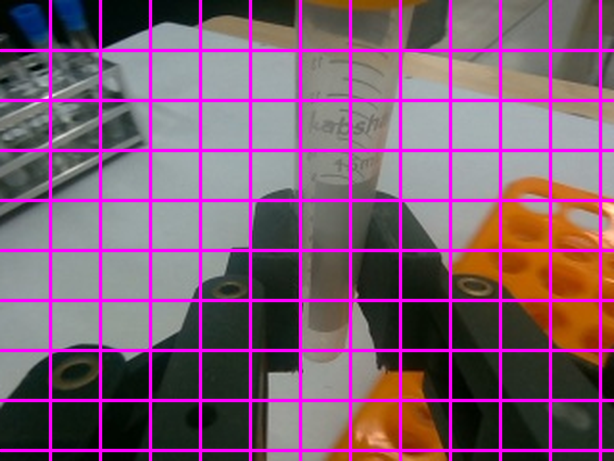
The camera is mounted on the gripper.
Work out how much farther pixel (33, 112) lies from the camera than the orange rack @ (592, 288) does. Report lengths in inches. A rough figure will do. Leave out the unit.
5
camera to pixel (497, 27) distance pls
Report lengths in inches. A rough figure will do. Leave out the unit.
87
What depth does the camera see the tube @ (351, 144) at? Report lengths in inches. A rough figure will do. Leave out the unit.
3
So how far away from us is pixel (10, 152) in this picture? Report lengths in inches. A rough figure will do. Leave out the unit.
12
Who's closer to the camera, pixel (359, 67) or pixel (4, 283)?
pixel (359, 67)
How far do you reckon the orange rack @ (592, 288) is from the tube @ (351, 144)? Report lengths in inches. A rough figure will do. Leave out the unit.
6
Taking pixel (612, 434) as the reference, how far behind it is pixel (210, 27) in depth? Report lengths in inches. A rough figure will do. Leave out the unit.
23
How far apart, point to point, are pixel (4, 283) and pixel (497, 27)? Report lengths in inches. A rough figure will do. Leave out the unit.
100
